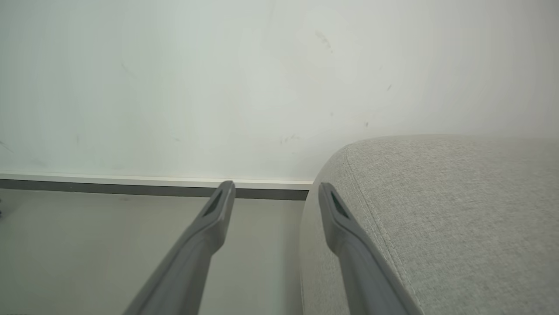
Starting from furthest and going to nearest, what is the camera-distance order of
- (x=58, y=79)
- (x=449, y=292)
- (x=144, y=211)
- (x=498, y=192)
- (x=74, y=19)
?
(x=144, y=211) > (x=58, y=79) > (x=74, y=19) > (x=498, y=192) > (x=449, y=292)

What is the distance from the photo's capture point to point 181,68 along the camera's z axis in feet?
1.499

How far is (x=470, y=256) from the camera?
136 millimetres

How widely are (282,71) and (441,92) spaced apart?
36.6 cm

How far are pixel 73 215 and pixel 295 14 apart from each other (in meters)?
0.769

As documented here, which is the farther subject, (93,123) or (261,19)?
(93,123)

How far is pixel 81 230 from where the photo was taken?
548mm

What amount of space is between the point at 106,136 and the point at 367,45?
670 millimetres

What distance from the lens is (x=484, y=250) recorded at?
136 millimetres

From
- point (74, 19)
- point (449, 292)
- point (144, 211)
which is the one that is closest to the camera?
point (449, 292)

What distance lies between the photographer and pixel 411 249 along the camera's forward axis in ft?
0.508

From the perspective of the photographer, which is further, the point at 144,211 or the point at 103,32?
the point at 144,211

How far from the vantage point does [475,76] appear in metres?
0.447

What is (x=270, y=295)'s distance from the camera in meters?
0.444

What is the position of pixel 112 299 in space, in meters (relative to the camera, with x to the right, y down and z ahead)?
(-0.337, 0.255, 0.419)

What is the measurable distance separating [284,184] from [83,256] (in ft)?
1.736

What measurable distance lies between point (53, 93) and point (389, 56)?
779 mm

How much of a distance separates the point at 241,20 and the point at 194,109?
8.66 inches

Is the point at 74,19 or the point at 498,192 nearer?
the point at 498,192

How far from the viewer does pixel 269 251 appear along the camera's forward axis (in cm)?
52.6

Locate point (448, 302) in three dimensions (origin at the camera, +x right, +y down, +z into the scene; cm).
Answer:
(10.3, 7.7, 12.3)

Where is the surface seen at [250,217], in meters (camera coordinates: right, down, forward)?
(-0.081, 0.123, 0.616)

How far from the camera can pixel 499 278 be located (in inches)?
4.79
